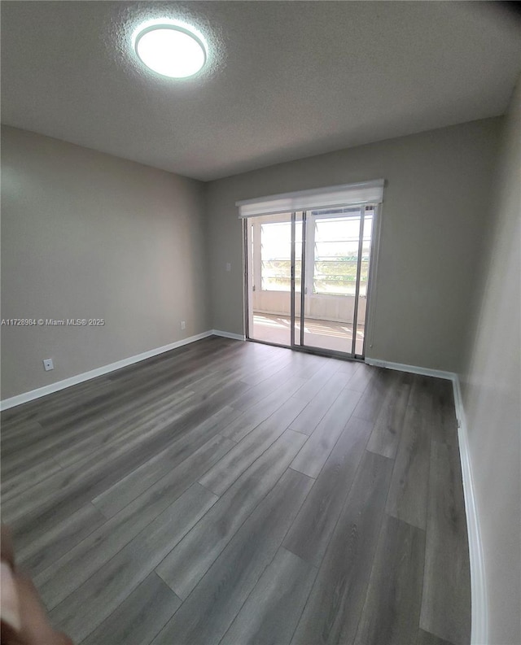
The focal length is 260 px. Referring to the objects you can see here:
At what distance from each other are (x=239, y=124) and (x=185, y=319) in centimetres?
279

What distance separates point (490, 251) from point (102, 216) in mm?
3823

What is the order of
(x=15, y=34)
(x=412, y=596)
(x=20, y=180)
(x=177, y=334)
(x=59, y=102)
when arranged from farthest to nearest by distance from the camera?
(x=177, y=334) → (x=20, y=180) → (x=59, y=102) → (x=15, y=34) → (x=412, y=596)

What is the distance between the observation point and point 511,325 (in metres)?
1.23

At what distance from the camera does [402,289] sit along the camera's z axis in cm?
301

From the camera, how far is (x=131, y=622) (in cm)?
101

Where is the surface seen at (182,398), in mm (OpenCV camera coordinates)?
(-786, 766, 2650)

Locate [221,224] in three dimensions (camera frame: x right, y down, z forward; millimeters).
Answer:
(-644, -1606, 4273)

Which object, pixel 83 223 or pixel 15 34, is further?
pixel 83 223

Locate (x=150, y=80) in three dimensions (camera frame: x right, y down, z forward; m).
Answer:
(-0.73, -1.61, 1.74)

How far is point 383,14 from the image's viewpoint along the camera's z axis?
1298mm

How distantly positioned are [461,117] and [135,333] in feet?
13.8

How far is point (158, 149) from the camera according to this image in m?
2.88

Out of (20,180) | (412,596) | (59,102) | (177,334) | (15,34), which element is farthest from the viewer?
(177,334)

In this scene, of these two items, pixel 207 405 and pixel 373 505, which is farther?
pixel 207 405

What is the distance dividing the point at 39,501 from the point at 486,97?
4.15 m

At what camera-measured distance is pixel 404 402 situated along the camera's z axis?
2496mm

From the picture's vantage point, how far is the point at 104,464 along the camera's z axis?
1.81 metres

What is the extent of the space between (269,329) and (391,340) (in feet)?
8.37

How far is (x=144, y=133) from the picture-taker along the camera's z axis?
8.20 ft

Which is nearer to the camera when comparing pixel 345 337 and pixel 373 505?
pixel 373 505

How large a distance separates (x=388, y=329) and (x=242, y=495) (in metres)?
2.51

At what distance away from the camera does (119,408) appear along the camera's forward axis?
8.14ft
